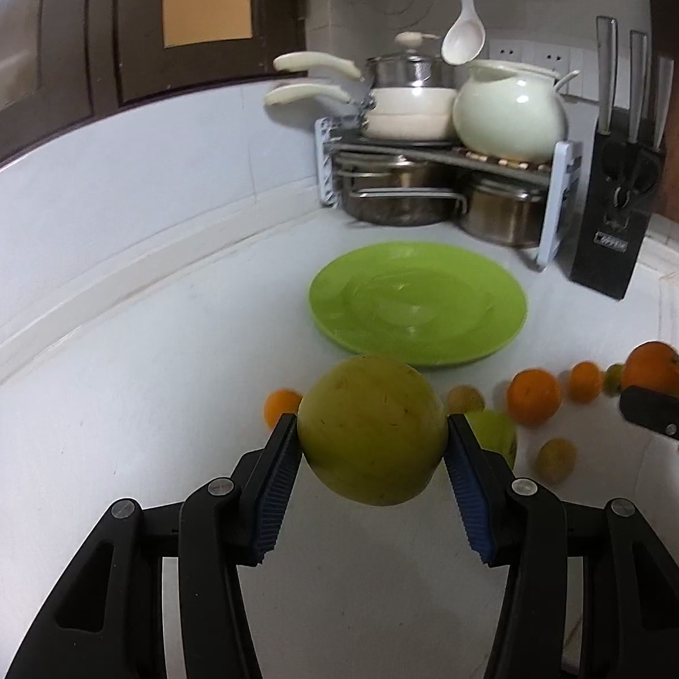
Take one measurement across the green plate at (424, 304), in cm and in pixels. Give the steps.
Real size ~ 21.3 cm
Opposite edges: (310, 304), (526, 304)
Apparent size = 526 - 310 = 216 px
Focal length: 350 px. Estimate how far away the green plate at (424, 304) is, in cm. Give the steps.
Distance from the camera = focal length * real size / apparent size = 350 * 21.3 / 216 = 34.5 cm
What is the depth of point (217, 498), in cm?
6.8
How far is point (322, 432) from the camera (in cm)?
9.6
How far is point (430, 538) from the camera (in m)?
0.174
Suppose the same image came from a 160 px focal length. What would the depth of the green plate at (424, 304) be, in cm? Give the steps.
Distance from the camera = focal length * real size / apparent size = 160 * 21.3 / 216 = 15.8 cm
